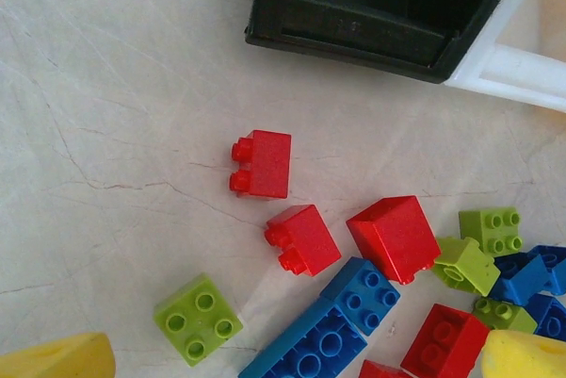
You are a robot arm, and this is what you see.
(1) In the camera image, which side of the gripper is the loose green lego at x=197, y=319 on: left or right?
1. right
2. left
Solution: 2. left
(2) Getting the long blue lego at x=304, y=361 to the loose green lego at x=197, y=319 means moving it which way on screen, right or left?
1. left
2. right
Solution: 1. left
